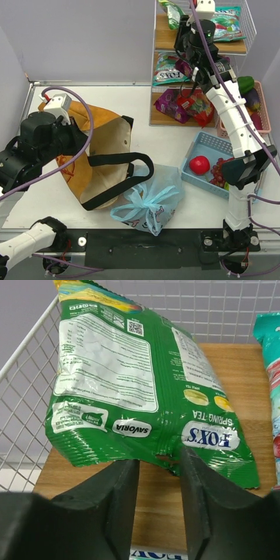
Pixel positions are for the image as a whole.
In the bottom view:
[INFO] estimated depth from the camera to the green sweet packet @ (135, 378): 13.8 cm
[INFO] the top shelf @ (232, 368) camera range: 22.1 cm
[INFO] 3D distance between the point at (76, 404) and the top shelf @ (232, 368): 15.8 cm
